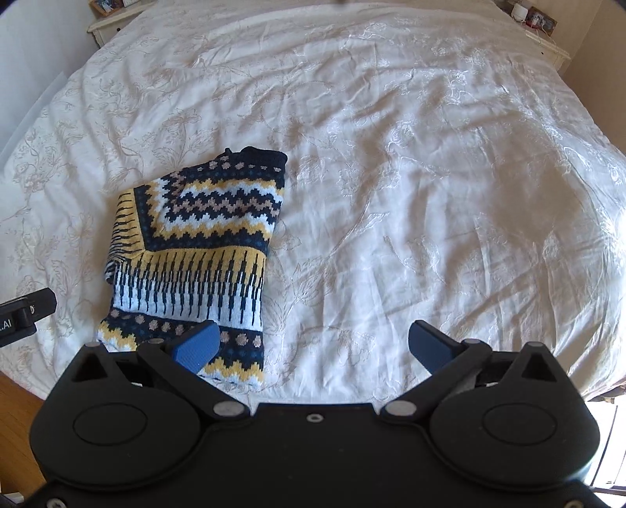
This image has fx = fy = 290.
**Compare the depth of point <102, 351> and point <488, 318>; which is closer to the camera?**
point <102, 351>

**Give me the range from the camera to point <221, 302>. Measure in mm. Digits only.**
281

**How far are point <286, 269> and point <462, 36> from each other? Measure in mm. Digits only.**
899

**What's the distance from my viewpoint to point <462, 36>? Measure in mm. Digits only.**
626

